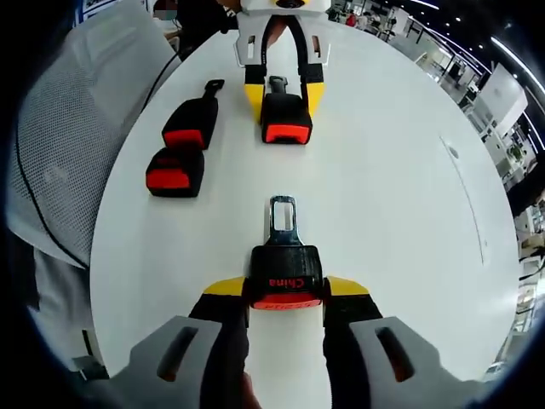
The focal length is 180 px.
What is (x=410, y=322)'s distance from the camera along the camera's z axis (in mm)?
123

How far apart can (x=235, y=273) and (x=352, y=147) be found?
7.74 inches

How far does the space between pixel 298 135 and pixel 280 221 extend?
9.2cm

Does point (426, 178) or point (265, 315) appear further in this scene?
point (426, 178)

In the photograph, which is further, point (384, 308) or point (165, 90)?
point (165, 90)

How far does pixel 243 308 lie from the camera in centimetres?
7.6

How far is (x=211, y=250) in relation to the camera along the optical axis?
13.9cm

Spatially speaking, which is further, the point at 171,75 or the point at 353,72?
the point at 353,72

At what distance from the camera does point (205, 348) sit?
4.6 cm

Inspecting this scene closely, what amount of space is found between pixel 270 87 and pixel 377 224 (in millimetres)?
237

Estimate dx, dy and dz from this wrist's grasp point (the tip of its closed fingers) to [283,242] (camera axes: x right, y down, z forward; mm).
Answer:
(0, -32, 14)

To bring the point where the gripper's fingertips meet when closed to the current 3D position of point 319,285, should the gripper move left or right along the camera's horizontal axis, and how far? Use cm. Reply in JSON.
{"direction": "right", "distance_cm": 2.5}

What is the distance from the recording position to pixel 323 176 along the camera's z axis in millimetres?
183

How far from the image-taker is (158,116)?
0.201 metres

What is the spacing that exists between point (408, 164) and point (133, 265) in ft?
1.193

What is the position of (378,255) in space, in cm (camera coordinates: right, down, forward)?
(9.9, 5.0, 15.3)

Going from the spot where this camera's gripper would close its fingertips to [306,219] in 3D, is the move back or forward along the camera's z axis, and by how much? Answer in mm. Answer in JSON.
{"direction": "forward", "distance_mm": 35}

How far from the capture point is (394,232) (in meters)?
0.166

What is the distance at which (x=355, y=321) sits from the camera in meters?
0.063

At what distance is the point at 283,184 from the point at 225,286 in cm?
11.1

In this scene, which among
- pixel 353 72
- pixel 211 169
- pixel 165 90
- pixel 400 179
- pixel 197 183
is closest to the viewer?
pixel 197 183

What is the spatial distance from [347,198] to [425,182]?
0.162 meters

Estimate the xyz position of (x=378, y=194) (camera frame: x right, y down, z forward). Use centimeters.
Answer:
(11.5, -1.1, 18.3)

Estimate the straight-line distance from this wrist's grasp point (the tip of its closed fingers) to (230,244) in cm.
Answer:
5.5

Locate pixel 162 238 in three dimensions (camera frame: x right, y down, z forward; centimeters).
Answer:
(-10.3, 3.0, 13.7)

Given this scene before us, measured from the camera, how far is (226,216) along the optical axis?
153 millimetres

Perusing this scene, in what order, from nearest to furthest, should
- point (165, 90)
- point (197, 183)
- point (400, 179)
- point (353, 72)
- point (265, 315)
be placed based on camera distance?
point (265, 315), point (197, 183), point (400, 179), point (165, 90), point (353, 72)
